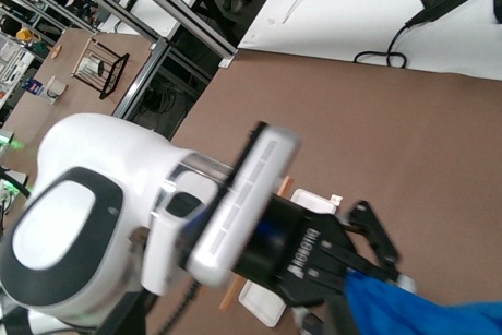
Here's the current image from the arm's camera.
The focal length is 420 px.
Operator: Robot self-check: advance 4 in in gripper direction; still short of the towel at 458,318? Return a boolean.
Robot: true
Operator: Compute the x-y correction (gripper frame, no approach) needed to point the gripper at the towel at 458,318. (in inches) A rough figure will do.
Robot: 6 in right; 3 in down
